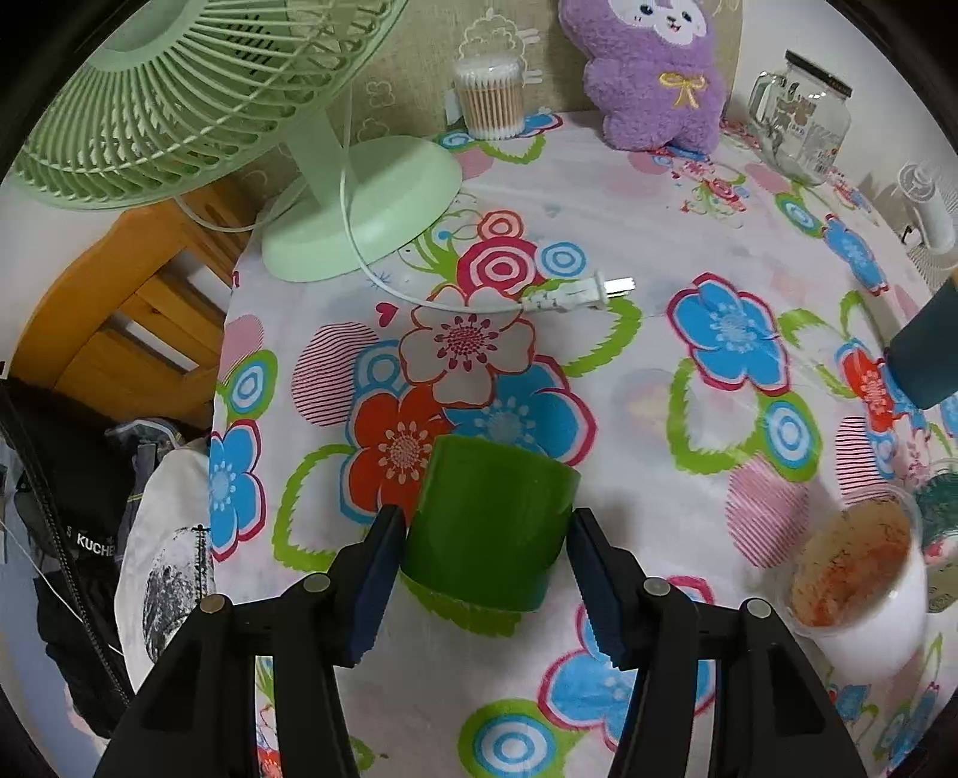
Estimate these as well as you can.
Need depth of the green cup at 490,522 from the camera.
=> About 99 millimeters from the camera.
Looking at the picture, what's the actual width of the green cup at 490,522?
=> About 45 millimeters, judging by the image.
